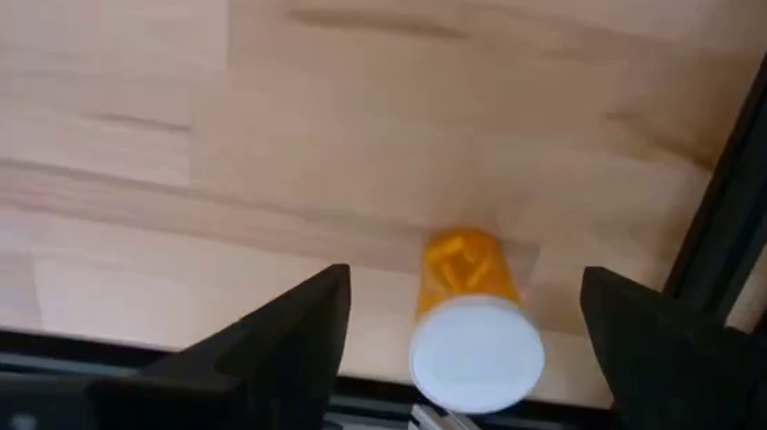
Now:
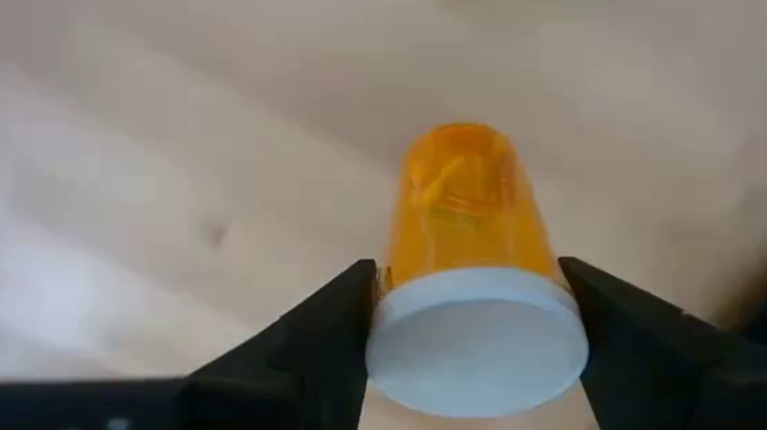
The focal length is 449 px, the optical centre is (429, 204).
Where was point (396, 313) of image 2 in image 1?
moved
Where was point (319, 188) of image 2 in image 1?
out of view
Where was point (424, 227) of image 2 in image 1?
moved
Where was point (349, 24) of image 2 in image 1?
out of view
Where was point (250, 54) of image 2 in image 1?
out of view
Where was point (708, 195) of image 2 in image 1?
out of view
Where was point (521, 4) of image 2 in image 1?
out of view
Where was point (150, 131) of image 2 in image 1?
out of view
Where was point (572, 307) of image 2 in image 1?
on the gripper
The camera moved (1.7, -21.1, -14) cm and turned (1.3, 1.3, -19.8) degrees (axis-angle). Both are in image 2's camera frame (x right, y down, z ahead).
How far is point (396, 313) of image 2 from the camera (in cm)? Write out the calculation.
Match in image 1: it moved, so can't triangulate
Depth by eye ≈ 7.8 cm
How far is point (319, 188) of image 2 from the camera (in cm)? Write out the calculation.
Match in image 1: out of view, so can't triangulate
Depth by eye ≈ 26.1 cm
